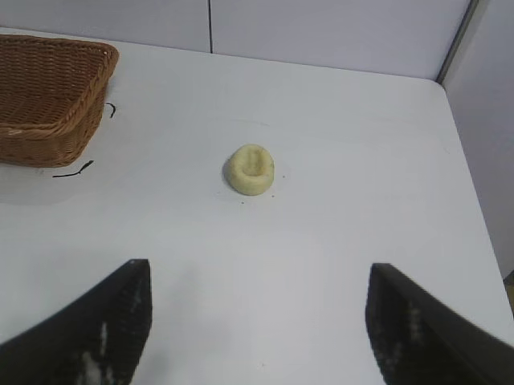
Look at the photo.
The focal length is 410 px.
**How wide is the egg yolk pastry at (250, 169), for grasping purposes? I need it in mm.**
61 mm.

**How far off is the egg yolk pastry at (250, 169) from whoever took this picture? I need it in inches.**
18.7 in.

